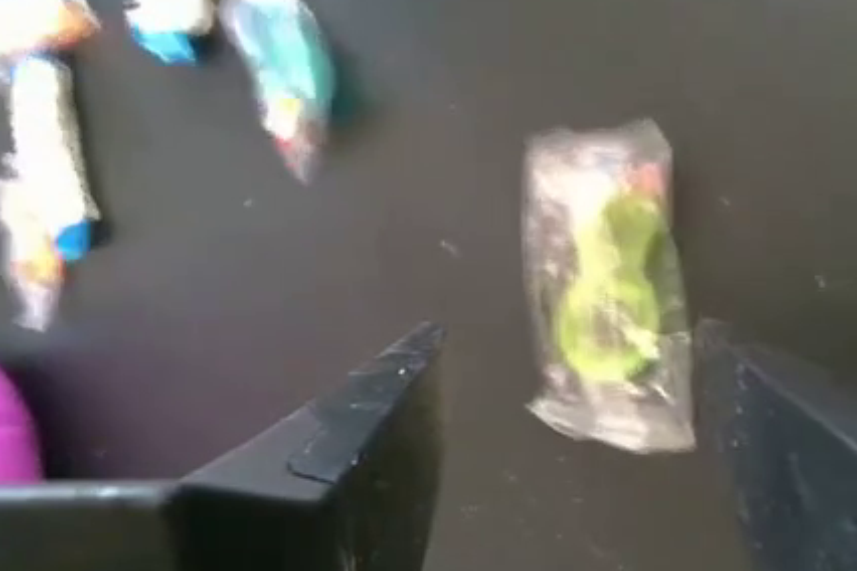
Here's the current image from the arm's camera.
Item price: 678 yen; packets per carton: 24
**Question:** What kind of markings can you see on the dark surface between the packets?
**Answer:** small pale specks

**Question:** Please estimate the real-world length of the object at [610, 284], taking its longest visible dimension. Use a full sentence.
**Answer:** In real life, the object at [610, 284] is about 7.6 centimeters long.

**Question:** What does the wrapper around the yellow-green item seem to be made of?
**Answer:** It seems to be made of clear, crinkly plastic.

**Question:** depth from camera for the object at [610, 284]
Use a full sentence.
**Answer:** Relative to the camera, the object at [610, 284] sits at a depth of 15.2 centimeters.

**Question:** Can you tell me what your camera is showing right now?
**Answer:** Two black gripper jaws reach over a dark surface toward a clear packet with something yellow-green inside, while other colourful items lie at the upper left and a purple object shows at the left edge.

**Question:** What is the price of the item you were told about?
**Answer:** The item's price is 678 yen.

